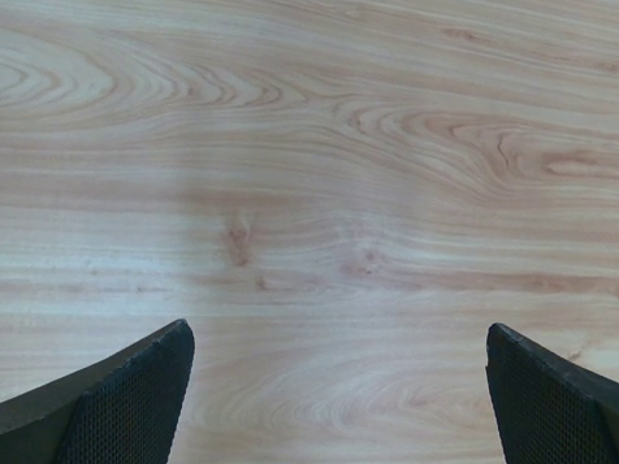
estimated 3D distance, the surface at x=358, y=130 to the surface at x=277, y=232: 0.09 metres.
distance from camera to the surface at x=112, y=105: 0.32 metres.
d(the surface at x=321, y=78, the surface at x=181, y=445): 0.26 metres.
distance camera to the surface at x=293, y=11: 0.34 metres.
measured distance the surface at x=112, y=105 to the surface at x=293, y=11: 0.13 metres.
